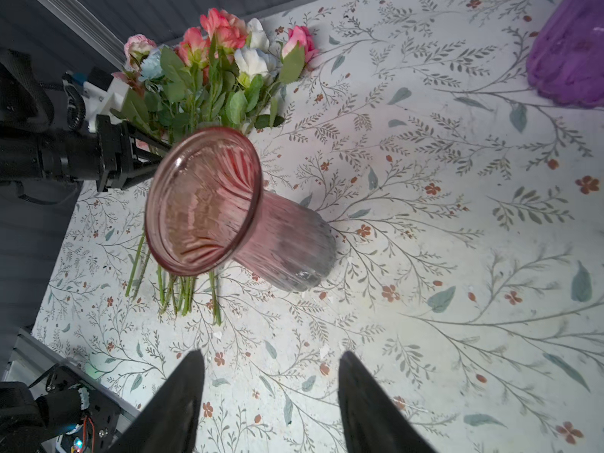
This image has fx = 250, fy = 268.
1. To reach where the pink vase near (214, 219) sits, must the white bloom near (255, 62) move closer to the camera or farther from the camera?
Closer.
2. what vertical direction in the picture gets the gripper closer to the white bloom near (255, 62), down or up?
Up.
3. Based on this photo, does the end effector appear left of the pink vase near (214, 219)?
No.
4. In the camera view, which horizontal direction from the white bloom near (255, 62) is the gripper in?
Right.
